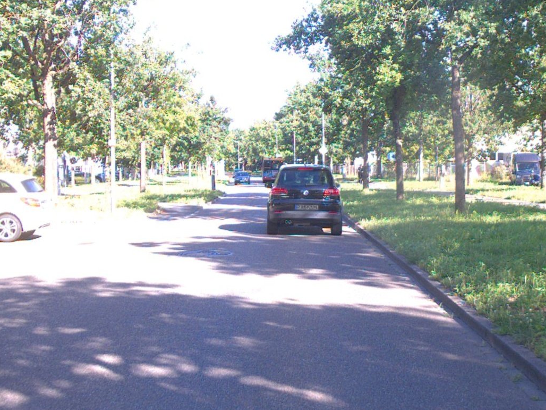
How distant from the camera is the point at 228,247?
1754cm

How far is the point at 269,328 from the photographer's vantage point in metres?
8.58

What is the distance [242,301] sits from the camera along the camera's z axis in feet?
33.7

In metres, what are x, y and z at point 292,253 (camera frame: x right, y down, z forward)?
(0.37, 0.87, 16.27)

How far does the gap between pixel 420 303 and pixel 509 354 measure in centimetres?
286

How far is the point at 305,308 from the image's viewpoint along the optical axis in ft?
32.3

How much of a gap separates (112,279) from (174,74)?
35.8 metres

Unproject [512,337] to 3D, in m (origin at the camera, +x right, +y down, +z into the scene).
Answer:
(2.11, 1.12, 7.52)

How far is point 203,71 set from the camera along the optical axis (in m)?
49.0

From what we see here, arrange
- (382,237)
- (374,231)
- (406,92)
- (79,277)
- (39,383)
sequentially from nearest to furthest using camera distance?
(39,383), (79,277), (382,237), (374,231), (406,92)

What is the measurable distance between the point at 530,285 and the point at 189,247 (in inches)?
377

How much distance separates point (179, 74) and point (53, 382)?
40.2 meters

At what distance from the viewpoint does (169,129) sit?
187ft

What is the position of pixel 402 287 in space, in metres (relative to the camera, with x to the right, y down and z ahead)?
(1.74, 1.06, 11.51)

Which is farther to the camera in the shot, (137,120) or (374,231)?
(137,120)

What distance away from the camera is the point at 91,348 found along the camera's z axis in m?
7.74

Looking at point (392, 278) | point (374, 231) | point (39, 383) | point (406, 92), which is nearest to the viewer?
point (39, 383)

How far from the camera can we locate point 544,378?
20.5 ft

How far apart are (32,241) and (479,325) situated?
14.4m

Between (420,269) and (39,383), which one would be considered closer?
(39,383)

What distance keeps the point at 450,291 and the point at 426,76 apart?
21054 mm

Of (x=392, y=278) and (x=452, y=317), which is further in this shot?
(x=392, y=278)

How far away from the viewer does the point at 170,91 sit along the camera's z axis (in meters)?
49.3
